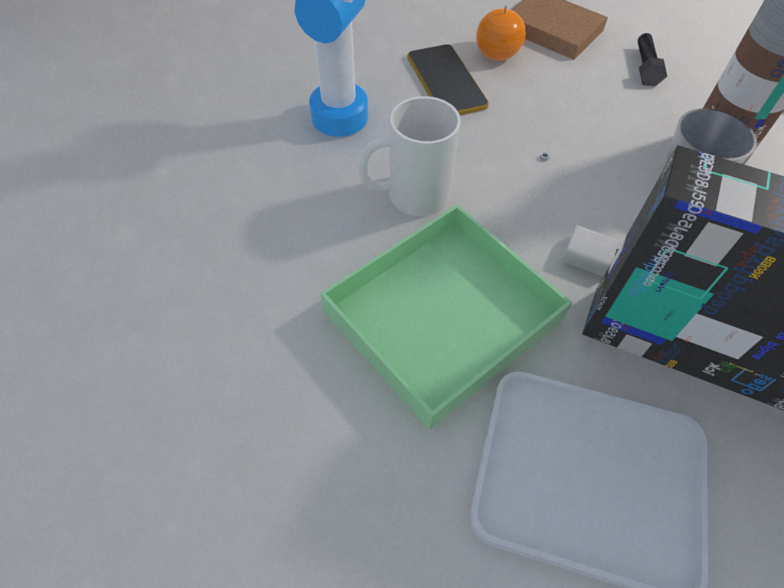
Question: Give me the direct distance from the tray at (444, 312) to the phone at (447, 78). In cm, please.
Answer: Estimated: 36.6 centimetres.

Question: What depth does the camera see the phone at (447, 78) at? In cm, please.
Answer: 76.6 centimetres from the camera.

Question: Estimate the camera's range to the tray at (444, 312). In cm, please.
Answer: Looks like 57.0 centimetres.

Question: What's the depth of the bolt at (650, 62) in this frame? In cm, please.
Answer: Roughly 75.4 centimetres from the viewpoint.

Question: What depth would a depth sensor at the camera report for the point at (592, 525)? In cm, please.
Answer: 46.1 centimetres or so.

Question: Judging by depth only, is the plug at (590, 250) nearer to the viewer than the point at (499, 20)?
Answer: Yes.

